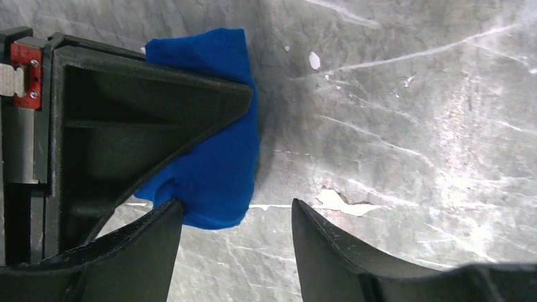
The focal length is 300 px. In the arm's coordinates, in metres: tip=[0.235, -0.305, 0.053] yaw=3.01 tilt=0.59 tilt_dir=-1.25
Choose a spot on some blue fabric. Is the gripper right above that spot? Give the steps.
Blue fabric: pixel (208, 179)
Where the gripper would land: (245, 191)
Error right in the image ≈ -0.015 m
Error up in the image ≈ 0.010 m
Image right, in the arm's axes = (cos(yaw), sin(yaw)) = (cos(3.01), sin(3.01)) = (-0.991, 0.131)
Image up, in the arm's axes = (-sin(yaw), cos(yaw)) = (-0.131, -0.991)
Move = error right × image right + error up × image up = -0.015 × (-0.991, 0.131) + 0.010 × (-0.131, -0.991) = (0.014, -0.012) m
Goal = tip + move = (0.235, -0.305) + (0.014, -0.012) = (0.249, -0.317) m
Distance to move = √(0.014² + (-0.012)²) = 0.018 m
Lined up (within 0.02 m)? 0.018 < 0.02, so yes
